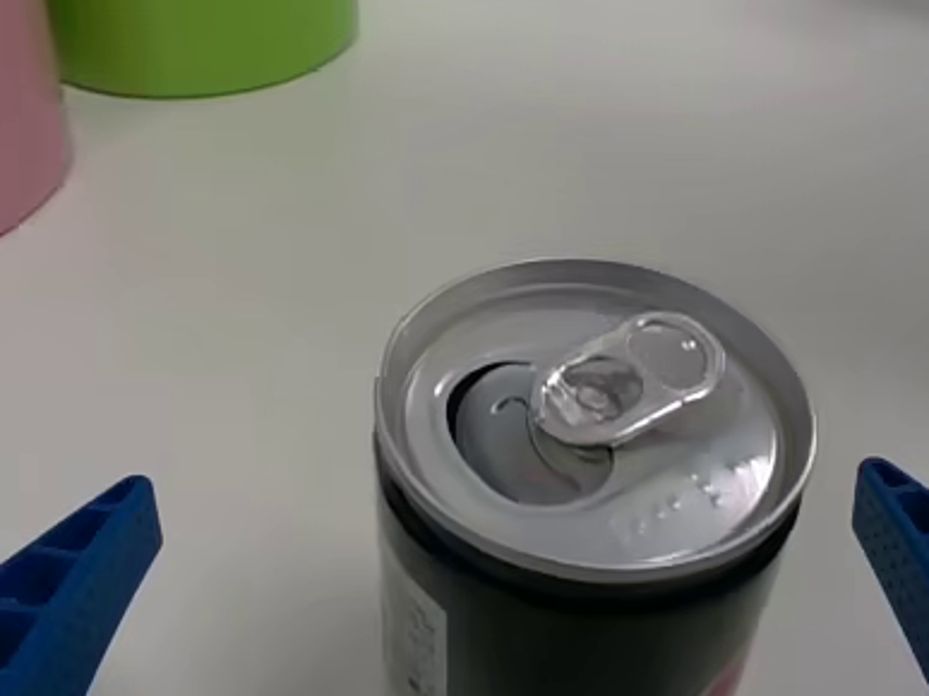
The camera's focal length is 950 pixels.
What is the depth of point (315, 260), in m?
0.303
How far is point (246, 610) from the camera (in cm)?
19.9
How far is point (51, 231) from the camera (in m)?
0.307
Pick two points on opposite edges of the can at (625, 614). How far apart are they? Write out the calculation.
Physical span ≈ 4.7 cm
Edges: (382, 614), (762, 614)
Span in pixels = 762 - 382 = 380 px
